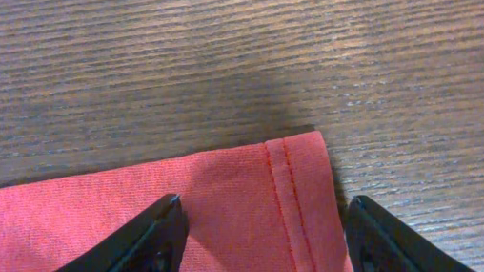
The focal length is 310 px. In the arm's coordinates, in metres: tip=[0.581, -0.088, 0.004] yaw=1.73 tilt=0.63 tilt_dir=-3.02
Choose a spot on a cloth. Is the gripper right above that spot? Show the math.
Cloth: pixel (266, 246)
Where the gripper would land: (263, 232)
Gap right in the image ≈ 0.001 m
Gap up in the image ≈ -0.005 m
Image right, in the arm's axes = (cos(yaw), sin(yaw)) = (cos(1.73), sin(1.73)) = (-0.159, 0.987)
Image up, in the arm's axes = (-sin(yaw), cos(yaw)) = (-0.987, -0.159)
Move = gap right · image right + gap up · image up = 0.001 · (-0.159, 0.987) + (-0.005) · (-0.987, -0.159) = (0.005, 0.002) m
New position = tip + move = (0.581, -0.088) + (0.005, 0.002) = (0.586, -0.086) m
Distance to move = √(0.005² + 0.002²) = 0.005 m
Lined up (within 0.02 m)? 0.005 < 0.02, so yes
